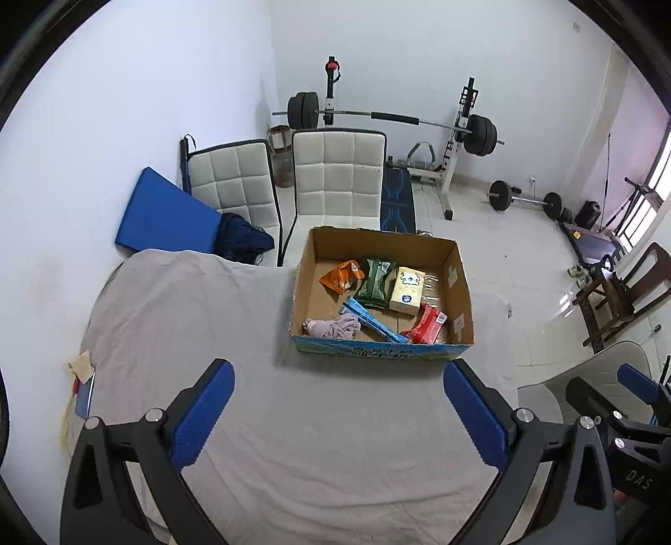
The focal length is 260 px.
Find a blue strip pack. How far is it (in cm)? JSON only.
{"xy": [368, 317], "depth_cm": 49.9}
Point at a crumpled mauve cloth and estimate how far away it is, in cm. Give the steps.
Location: (333, 327)
Endpoints: (303, 326), (360, 326)
Apparent size = 360 - 303 = 57 px
Real size: about 10.8 cm
Depth = focal length * real size / apparent size = 260 * 10.8 / 57 = 49.3 cm
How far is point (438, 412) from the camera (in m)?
0.417
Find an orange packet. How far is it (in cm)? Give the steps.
Location: (342, 275)
Endpoints: (327, 289), (358, 265)
Apparent size = sqrt((358 - 327)^2 + (289 - 265)^2) = 39 px
Real size: about 8.2 cm
Depth = focal length * real size / apparent size = 260 * 8.2 / 39 = 54.7 cm
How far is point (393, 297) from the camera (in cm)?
50.6
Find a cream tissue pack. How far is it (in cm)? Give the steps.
Location: (407, 290)
Endpoints: (402, 313), (413, 269)
Apparent size = sqrt((413 - 402)^2 + (313 - 269)^2) = 45 px
Real size: about 9.7 cm
Depth = focal length * real size / apparent size = 260 * 9.7 / 45 = 56.0 cm
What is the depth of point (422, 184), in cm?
202.2
